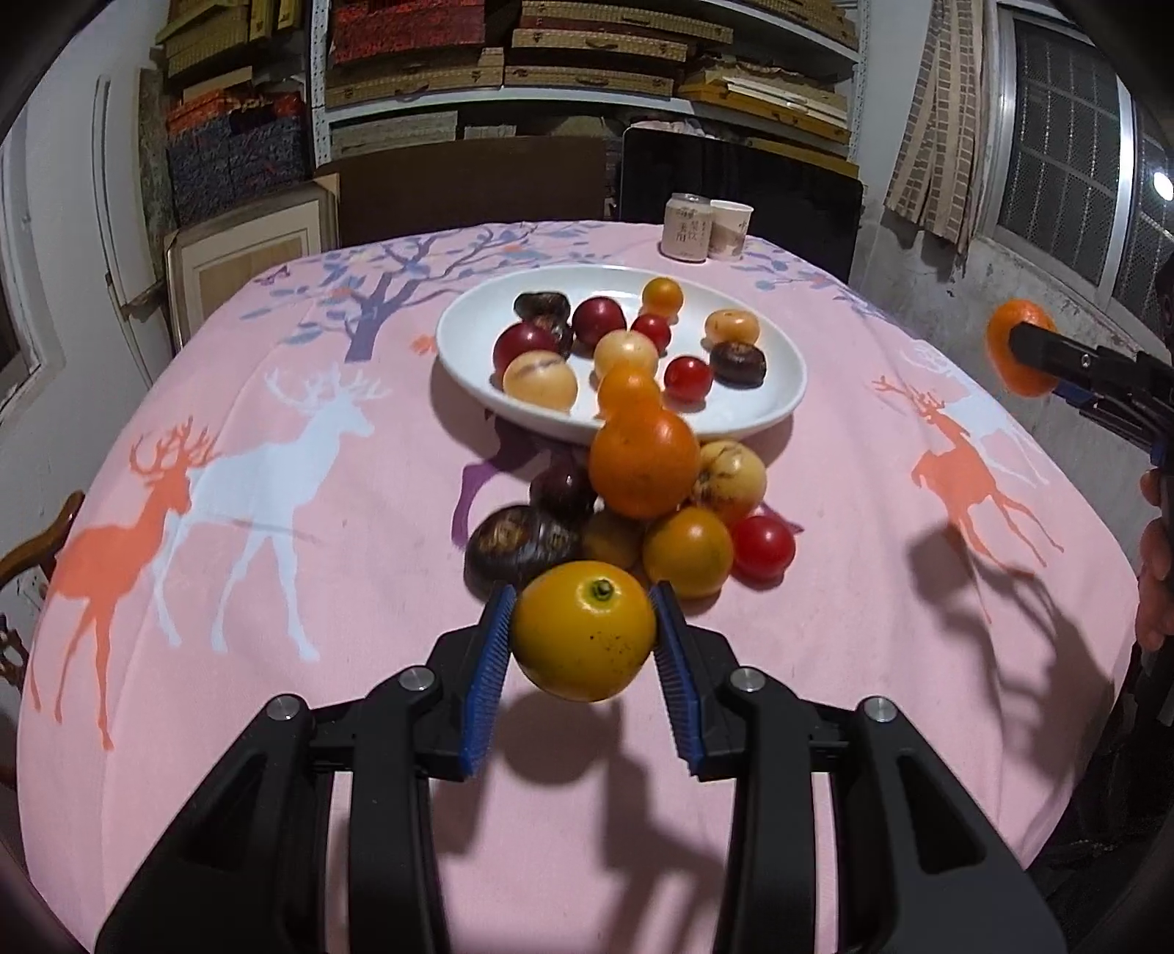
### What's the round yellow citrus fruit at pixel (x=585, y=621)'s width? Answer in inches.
1.3in

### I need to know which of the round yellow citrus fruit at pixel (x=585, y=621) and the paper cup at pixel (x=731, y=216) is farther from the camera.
the paper cup

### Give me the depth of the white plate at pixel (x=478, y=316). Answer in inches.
12.7in

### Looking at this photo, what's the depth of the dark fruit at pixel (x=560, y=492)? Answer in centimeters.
19.8cm

